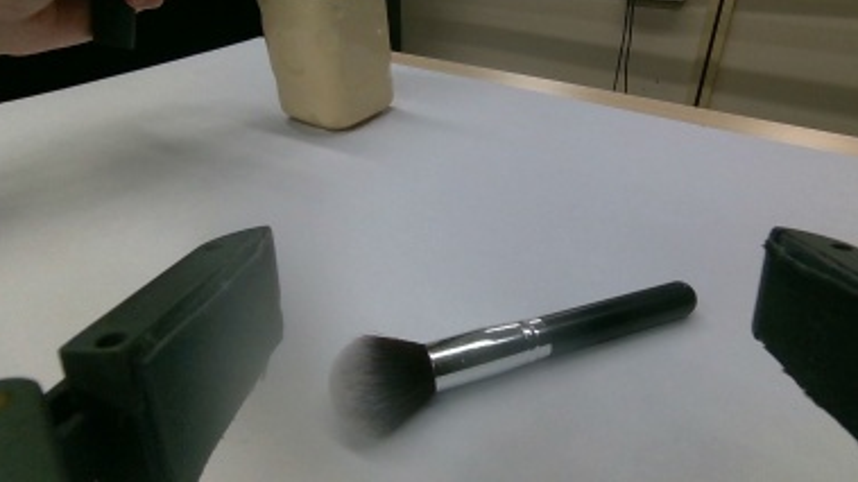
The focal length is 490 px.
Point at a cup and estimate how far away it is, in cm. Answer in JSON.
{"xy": [322, 12], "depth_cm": 35.7}
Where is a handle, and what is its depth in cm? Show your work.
Position in the image: (598, 322)
Endpoints: (614, 296), (625, 333)
Apparent size = √((625 - 614)² + (333 - 296)²) = 39 px
Actual size ≈ 1.7 cm
Distance from the camera = focal length × actual size / apparent size = 490 × 1.7 / 39 = 21.4 cm
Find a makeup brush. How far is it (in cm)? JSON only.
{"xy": [390, 372], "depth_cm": 18.3}
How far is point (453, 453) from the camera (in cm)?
17.8
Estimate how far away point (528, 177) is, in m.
0.347
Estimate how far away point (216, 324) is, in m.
0.069
